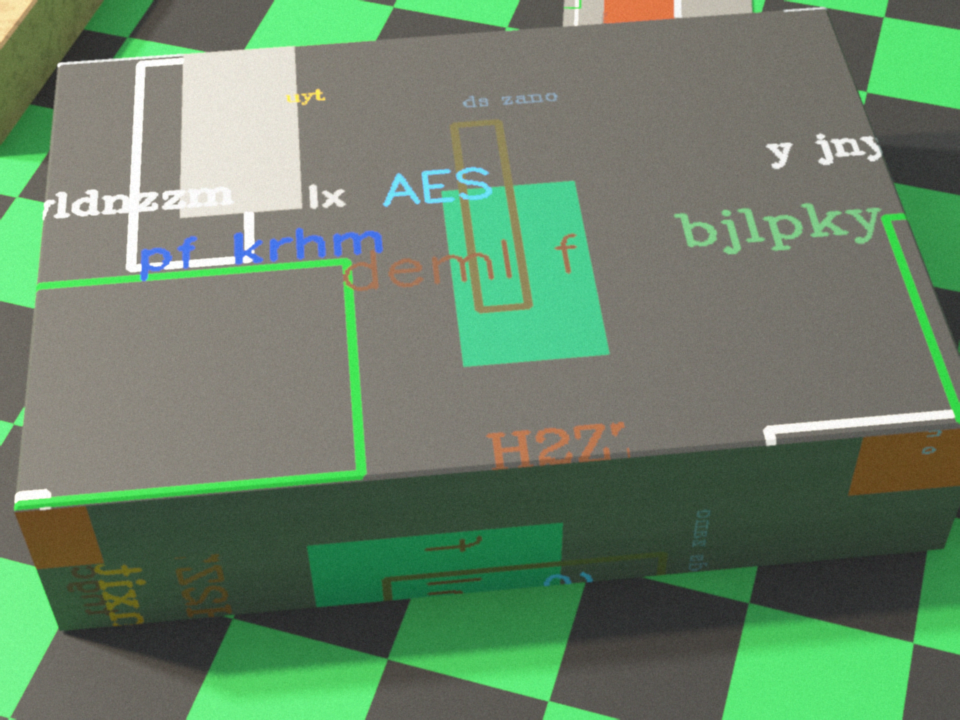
The camera is separated from the box at (474, 321) by 344 mm.
Pixel (56, 211) lies at roughly 366 mm from the camera.
distance from the box at (474, 321) to pixel (56, 211) is roughly 98 mm
From where the picture was taken, pixel (685, 648) is about 343 mm away.
As the crow flies, pixel (237, 285) to pixel (685, 648) is 120 mm.
Going straight from pixel (822, 129) to pixel (860, 227) covers 32 mm.
Along the camera's viewing axis, pixel (569, 571) is 349 mm out.
The picture puts pixel (714, 659) at a depth of 341 mm.
